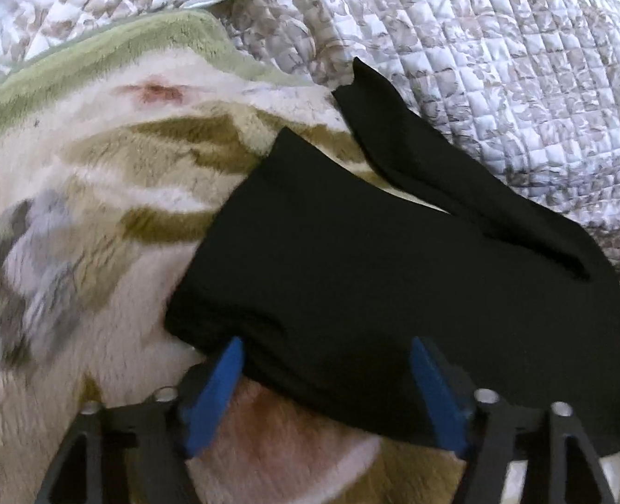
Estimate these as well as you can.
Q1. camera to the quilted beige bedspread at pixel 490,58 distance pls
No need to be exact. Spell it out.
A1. Twenty-five centimetres

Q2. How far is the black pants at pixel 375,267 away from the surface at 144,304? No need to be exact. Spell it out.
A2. Eleven centimetres

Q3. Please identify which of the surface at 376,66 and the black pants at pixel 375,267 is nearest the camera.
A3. The black pants at pixel 375,267

